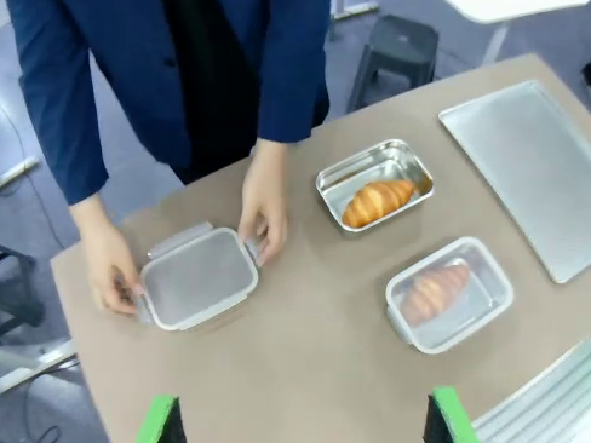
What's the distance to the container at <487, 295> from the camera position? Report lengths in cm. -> The camera is 69.7 centimeters from the container at <487, 295>.
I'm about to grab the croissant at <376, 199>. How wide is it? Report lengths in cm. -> The croissant at <376, 199>: about 5.9 centimeters.
